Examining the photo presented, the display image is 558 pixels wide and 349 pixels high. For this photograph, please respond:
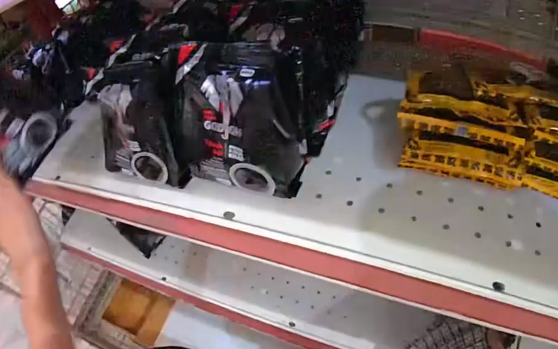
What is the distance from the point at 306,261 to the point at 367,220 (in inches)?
2.15

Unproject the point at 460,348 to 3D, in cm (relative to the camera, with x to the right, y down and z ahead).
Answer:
(21.0, 18.4, 35.4)

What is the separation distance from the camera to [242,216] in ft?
0.96

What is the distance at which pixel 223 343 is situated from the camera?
86.1 cm

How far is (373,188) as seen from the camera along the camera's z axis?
287mm

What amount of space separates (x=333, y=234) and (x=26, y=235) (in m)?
0.24

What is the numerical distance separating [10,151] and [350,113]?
0.30m

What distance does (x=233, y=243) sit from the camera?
29.5 cm

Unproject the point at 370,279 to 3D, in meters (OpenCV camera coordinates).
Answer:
(0.066, 0.073, 0.255)

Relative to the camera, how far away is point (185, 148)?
299 millimetres

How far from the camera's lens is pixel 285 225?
282 mm

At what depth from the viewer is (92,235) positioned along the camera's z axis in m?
0.66

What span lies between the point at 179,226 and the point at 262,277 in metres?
0.27

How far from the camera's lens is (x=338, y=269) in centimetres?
26.3

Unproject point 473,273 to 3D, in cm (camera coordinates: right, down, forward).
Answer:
(13.5, 6.1, 22.7)

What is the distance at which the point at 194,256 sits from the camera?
23.61 inches

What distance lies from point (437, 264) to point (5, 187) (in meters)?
0.34
